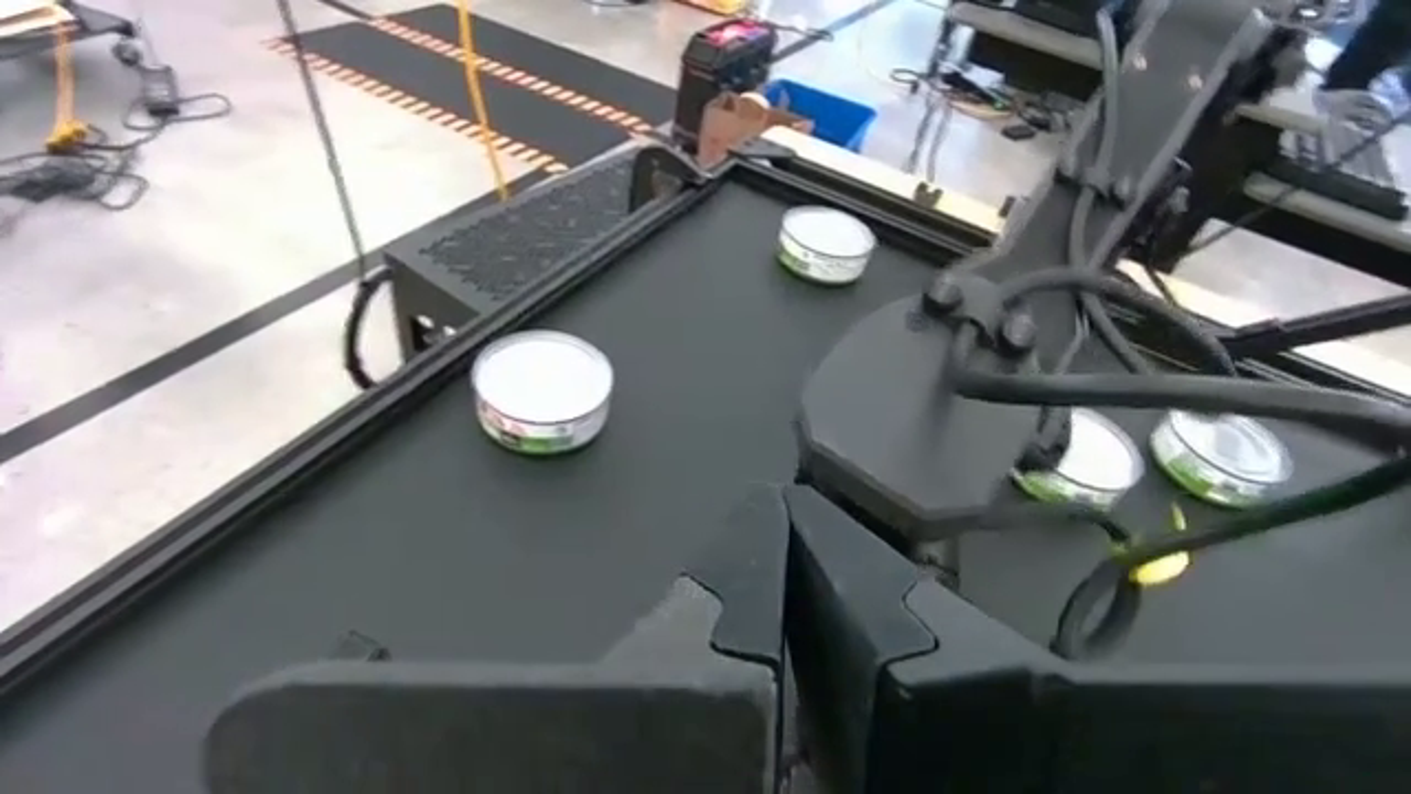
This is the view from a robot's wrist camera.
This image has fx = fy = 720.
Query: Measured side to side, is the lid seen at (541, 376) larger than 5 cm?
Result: yes
